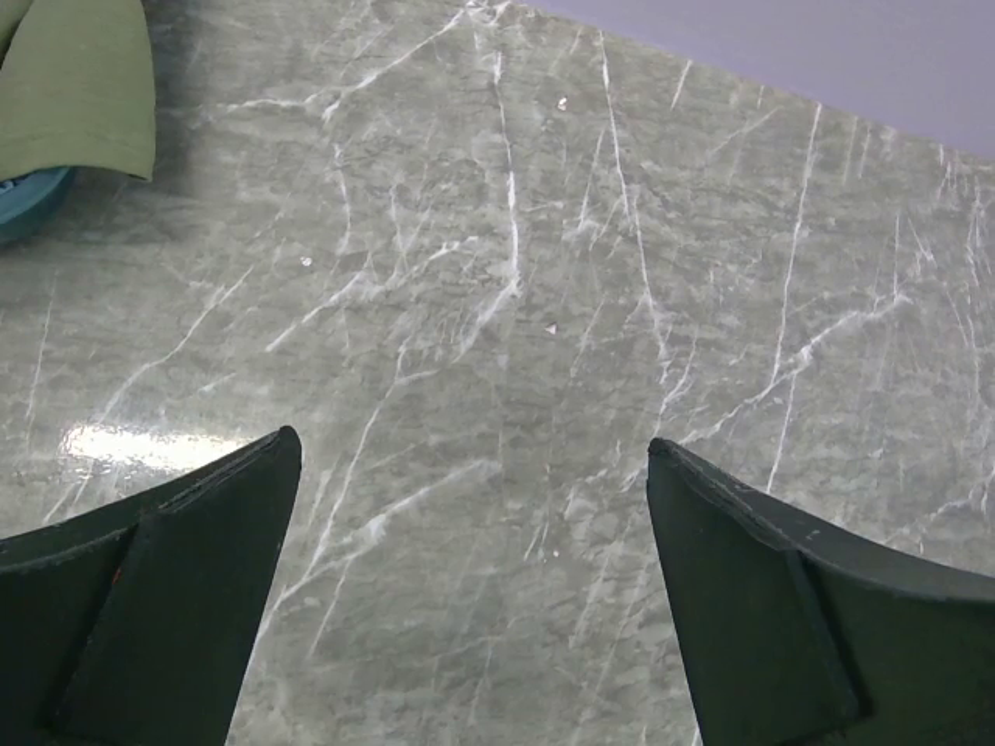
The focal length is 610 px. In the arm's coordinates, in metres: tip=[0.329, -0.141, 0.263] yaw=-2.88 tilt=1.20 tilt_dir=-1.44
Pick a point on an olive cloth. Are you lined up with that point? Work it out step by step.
Olive cloth: at (78, 84)
Spot straight below the gripper: (355, 516)
Offset right in the image ≈ -0.165 m
Offset up in the image ≈ 0.204 m
Image right, in the arm's axes = (cos(yaw), sin(yaw)) = (cos(-2.88), sin(-2.88)) = (-0.966, -0.259)
Image up, in the arm's axes = (-sin(yaw), cos(yaw)) = (0.259, -0.966)
Move = offset right × image right + offset up × image up = -0.165 × (-0.966, -0.259) + 0.204 × (0.259, -0.966) = (0.212, -0.154) m
Target = tip + move = (0.329, -0.141) + (0.212, -0.154) = (0.541, -0.295) m
Length of the move = √(0.212² + (-0.154)²) = 0.262 m
Lined up (within 0.02 m)? 0.262 ≥ 0.02, so no
